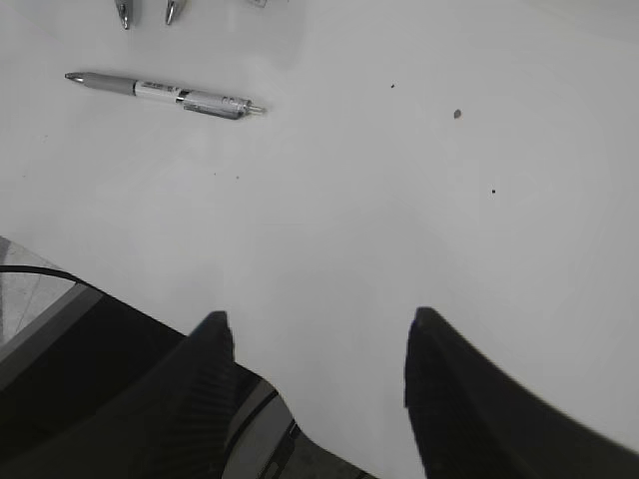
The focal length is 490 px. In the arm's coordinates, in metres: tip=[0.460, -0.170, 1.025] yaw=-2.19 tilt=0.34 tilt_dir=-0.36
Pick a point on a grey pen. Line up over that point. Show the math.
Grey pen: pixel (210, 104)
Going straight down, the gripper lands at: (339, 225)
Error right in the picture ≈ -0.096 m
Error up in the picture ≈ 0.088 m
Picture right, in the arm's axes = (cos(yaw), sin(yaw)) = (cos(-2.19), sin(-2.19)) = (-0.580, -0.814)
Picture up, in the arm's axes = (-sin(yaw), cos(yaw)) = (0.814, -0.580)
Move = error right × picture right + error up × picture up = -0.096 × (-0.580, -0.814) + 0.088 × (0.814, -0.580) = (0.127, 0.027) m
Goal = tip + move = (0.460, -0.170) + (0.127, 0.027) = (0.587, -0.143) m
Length of the move = √(0.127² + 0.027²) = 0.130 m
Already lined up (within 0.02 m)? 0.130 ≥ 0.02, so no
